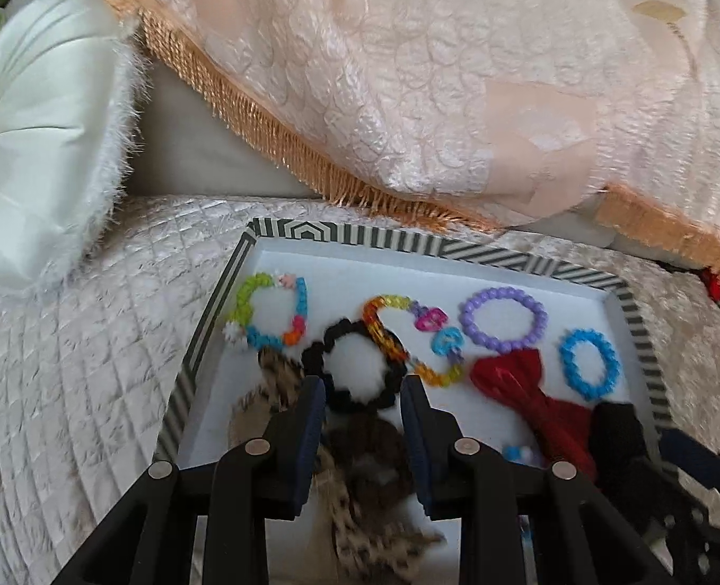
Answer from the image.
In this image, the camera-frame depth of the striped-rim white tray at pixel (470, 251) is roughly 9.3 inches.
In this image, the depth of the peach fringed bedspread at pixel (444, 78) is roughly 8.6 inches.
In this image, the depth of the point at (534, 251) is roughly 11.5 inches.
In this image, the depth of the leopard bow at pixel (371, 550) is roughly 4.8 inches.
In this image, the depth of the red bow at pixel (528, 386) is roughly 7.1 inches.
